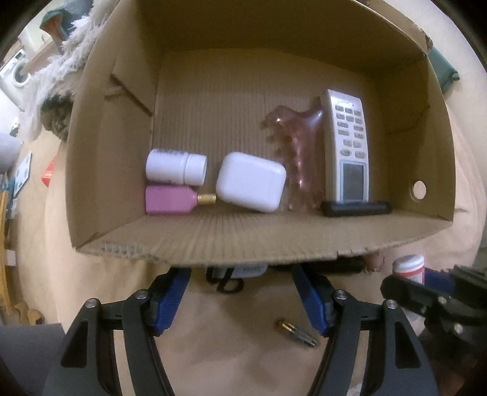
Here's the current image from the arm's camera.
I'm curious how wide the white charger is.
About 2.1 inches.
what depth is the white charger at
It's 5.7 inches away.
How far off is the cardboard box at (190, 76) from whoever took this picture?
Approximately 5.7 inches.
